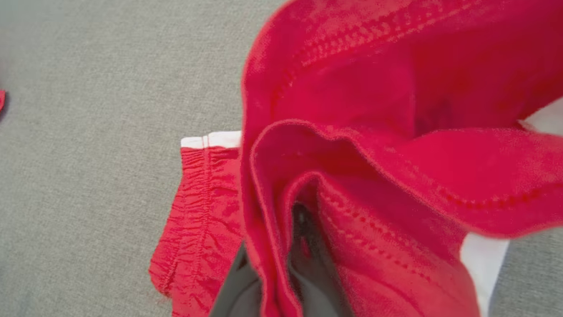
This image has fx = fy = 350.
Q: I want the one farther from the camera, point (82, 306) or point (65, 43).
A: point (65, 43)
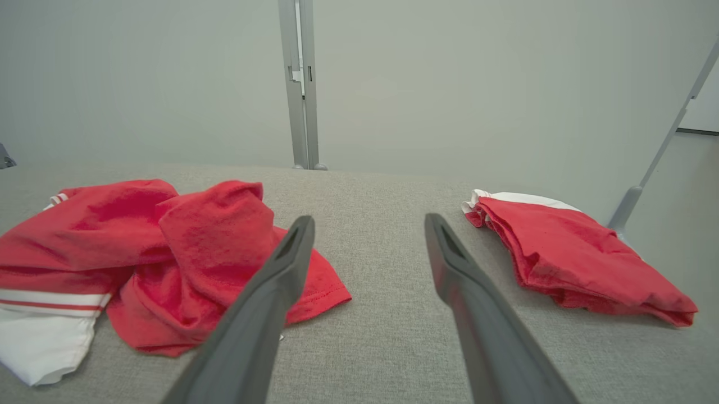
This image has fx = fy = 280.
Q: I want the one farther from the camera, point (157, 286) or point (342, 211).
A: point (342, 211)
